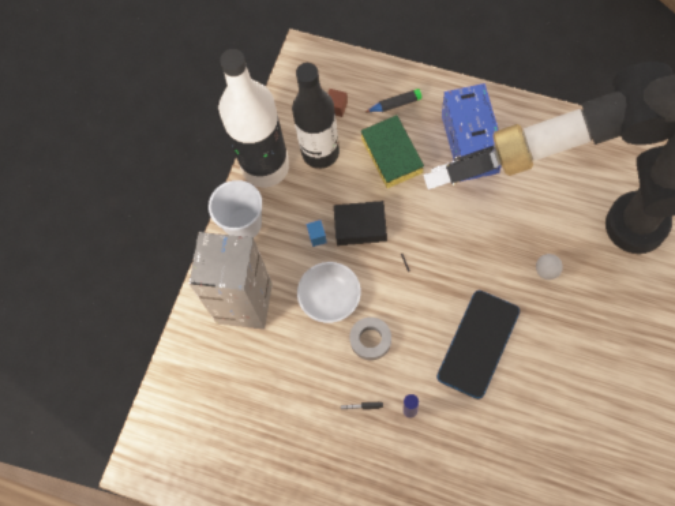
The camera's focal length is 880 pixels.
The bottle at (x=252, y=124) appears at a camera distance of 1.19 m.
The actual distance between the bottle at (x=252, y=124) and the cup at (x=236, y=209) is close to 0.20 m.
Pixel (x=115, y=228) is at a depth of 2.07 m.
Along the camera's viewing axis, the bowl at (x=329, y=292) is 1.30 m out.
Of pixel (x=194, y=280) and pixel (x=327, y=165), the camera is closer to pixel (x=194, y=280).
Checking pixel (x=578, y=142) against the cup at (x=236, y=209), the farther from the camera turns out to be the cup at (x=236, y=209).
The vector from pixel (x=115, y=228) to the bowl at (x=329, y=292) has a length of 0.93 m.
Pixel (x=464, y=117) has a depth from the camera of 1.30 m.
